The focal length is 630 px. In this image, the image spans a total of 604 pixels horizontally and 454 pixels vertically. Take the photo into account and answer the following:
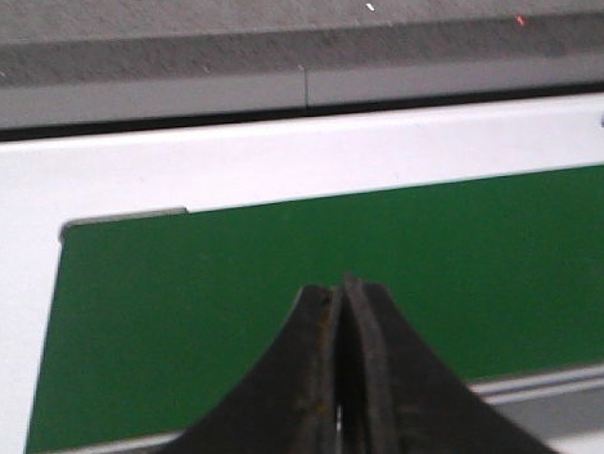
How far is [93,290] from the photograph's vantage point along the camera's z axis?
37.5cm

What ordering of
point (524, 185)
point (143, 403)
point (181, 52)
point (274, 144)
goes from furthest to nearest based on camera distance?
point (274, 144)
point (181, 52)
point (524, 185)
point (143, 403)

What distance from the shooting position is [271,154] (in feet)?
1.852

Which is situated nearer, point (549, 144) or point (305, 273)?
point (305, 273)

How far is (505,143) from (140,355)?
14.93 inches

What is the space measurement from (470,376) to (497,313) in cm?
4.5

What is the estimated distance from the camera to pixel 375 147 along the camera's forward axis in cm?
56.8

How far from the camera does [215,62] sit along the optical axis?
0.550 m

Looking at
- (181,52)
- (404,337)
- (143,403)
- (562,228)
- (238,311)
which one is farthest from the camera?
(181,52)

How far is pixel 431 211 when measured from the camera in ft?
1.355

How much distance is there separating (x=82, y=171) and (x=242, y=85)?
157 millimetres

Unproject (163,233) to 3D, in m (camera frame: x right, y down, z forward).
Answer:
(-0.087, 0.004, 0.405)

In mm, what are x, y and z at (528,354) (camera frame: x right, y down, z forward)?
(121, 68, 337)

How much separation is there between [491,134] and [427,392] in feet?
1.753

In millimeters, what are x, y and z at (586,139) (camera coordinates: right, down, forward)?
(264, -81, 569)

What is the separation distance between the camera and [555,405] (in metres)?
0.348

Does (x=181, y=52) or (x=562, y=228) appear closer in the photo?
(x=562, y=228)

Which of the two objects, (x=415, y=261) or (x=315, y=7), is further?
(x=315, y=7)

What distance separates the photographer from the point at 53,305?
1.210ft

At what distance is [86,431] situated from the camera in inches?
12.38

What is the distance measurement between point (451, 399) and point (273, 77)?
51.8 cm

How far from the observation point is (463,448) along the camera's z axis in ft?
0.220

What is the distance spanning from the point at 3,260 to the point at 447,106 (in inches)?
16.20
